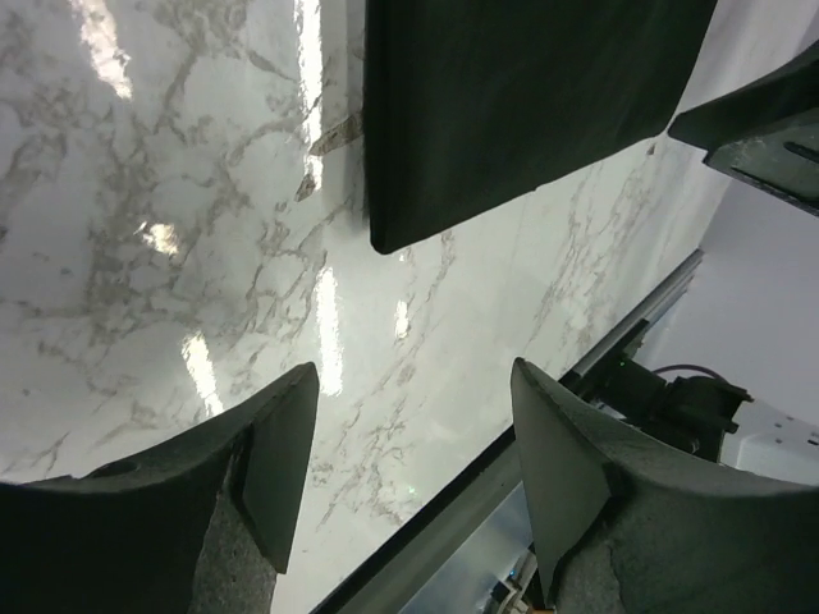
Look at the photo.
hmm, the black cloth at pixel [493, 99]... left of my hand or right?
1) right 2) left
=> 1)
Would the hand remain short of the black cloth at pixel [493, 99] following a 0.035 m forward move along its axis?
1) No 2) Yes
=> 2)
